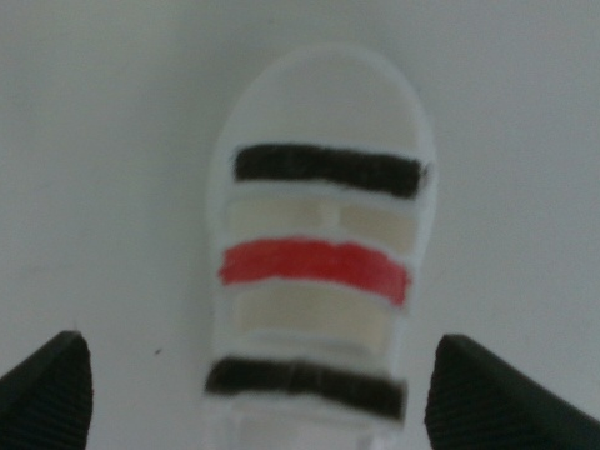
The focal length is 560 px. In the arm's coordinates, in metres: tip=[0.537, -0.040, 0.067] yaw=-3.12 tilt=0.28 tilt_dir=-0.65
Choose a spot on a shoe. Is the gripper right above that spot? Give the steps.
Shoe: at (319, 261)
Going straight down, the gripper lands at: (258, 374)
Offset right in the picture ≈ 0.011 m
Offset up in the picture ≈ 0.022 m
Picture right, in the arm's axes = (cos(yaw), sin(yaw)) = (cos(-3.12), sin(-3.12)) = (-1.000, -0.022)
Picture up, in the arm's axes = (-sin(yaw), cos(yaw)) = (0.022, -1.000)
Move = offset right × picture right + offset up × picture up = 0.011 × (-1.000, -0.022) + 0.022 × (0.022, -1.000) = (-0.011, -0.022) m
Goal = tip + move = (0.537, -0.040) + (-0.011, -0.022) = (0.526, -0.062) m
Length of the move = √((-0.011)² + (-0.022)²) = 0.025 m
Lined up (within 0.02 m)? 0.025 ≥ 0.02, so no
